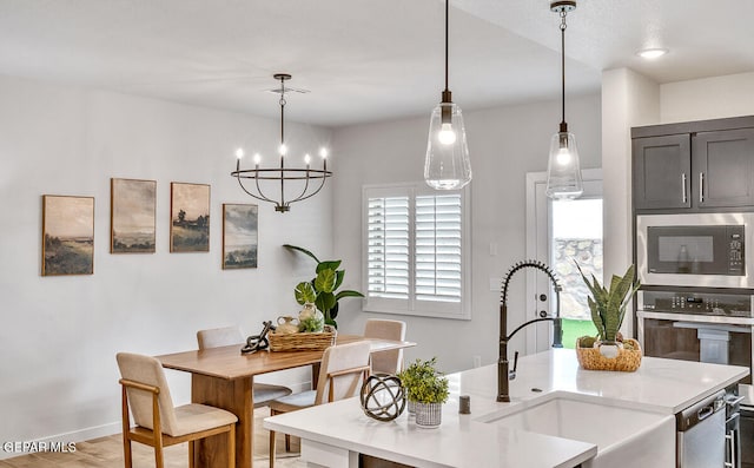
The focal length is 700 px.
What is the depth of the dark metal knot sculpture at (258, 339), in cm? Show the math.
Endpoints: (272, 321), (241, 352)
Physical size ≈ 28.2 cm
Apparent size = √((272 − 241)² + (352 − 321)²) = 44 px
Distance from the camera = focal length × physical size ÷ apparent size = 700 × 28.2 ÷ 44 = 448.6 cm
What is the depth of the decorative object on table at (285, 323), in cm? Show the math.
Endpoints: (275, 327), (299, 327)
Physical size ≈ 14.9 cm
Apparent size = 299 − 275 = 24 px
Distance from the camera = focal length × physical size ÷ apparent size = 700 × 14.9 ÷ 24 = 434.6 cm
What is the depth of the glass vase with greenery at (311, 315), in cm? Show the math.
Endpoints: (311, 302), (311, 332)
Physical size ≈ 19.4 cm
Apparent size = 332 − 302 = 30 px
Distance from the camera = focal length × physical size ÷ apparent size = 700 × 19.4 ÷ 30 = 452.7 cm
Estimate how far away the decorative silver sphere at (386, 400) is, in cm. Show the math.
Endpoints: (384, 373), (384, 422)
Physical size ≈ 15.2 cm
Apparent size = 422 − 373 = 49 px
Distance from the camera = focal length × physical size ÷ apparent size = 700 × 15.2 ÷ 49 = 217.1 cm
